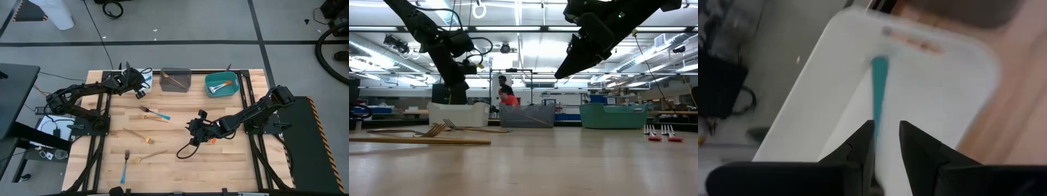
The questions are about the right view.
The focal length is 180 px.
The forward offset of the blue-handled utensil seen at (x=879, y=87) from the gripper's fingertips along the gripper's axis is 10.3 centimeters.
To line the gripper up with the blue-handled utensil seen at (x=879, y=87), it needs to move 0.4 centimeters left.
